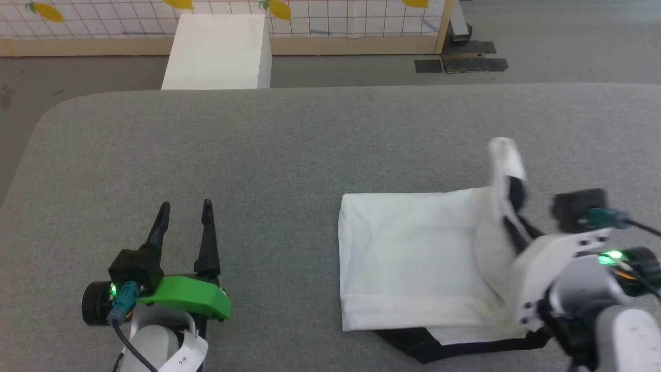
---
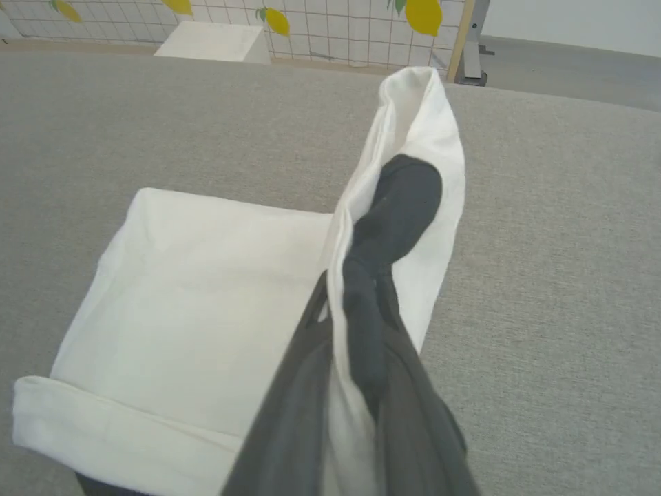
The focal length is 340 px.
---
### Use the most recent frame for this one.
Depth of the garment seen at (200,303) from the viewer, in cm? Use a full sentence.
The depth of the garment seen at (200,303) is 21.4cm.

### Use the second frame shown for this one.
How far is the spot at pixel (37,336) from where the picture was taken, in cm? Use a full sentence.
The range from the camera to the spot at pixel (37,336) is 21.7cm.

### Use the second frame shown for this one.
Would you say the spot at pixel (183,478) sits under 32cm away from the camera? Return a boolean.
true

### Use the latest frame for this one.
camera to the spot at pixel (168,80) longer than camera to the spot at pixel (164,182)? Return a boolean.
true

